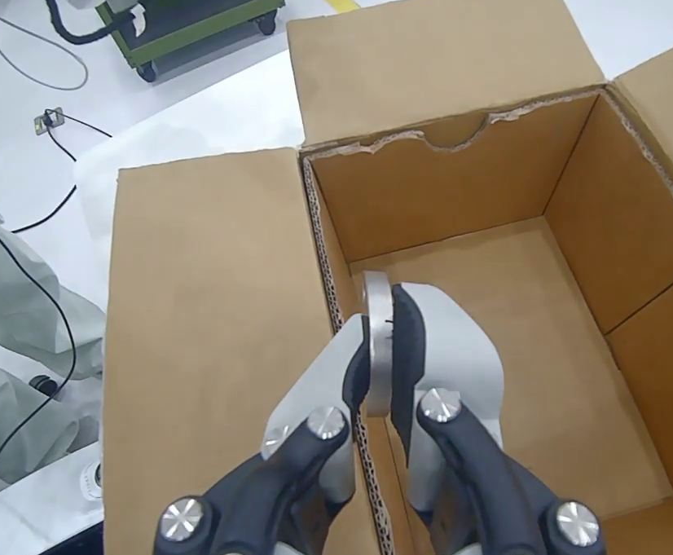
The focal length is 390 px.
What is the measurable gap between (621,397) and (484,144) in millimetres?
249

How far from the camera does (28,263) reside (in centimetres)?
74.6

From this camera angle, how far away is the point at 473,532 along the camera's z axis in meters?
0.064

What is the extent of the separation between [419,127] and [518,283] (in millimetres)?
184

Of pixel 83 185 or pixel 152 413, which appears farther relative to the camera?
pixel 83 185

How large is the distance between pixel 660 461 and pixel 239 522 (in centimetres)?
36.9

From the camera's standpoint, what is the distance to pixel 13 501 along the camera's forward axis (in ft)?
2.049

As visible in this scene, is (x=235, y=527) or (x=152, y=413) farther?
(x=152, y=413)

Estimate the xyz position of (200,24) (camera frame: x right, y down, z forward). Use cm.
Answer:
(-52.4, -95.6, 162.6)

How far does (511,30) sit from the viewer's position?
0.303 meters

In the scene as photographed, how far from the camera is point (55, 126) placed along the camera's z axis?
1718 mm

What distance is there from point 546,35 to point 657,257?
19.3 cm

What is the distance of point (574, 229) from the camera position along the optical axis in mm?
342

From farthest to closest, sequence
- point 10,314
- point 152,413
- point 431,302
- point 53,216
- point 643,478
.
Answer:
point 53,216
point 10,314
point 643,478
point 152,413
point 431,302

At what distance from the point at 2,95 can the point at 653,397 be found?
8.368ft

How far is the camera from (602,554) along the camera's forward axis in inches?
2.20

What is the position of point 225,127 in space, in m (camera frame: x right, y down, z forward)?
(-0.150, -0.196, 0.560)

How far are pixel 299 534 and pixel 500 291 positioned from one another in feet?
1.126

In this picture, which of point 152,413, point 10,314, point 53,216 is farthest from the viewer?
point 53,216

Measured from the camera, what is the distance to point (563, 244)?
0.367m

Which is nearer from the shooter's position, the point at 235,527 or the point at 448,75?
the point at 235,527

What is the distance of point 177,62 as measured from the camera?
1.770 metres

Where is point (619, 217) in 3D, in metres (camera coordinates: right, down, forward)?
(0.215, -0.048, 0.275)
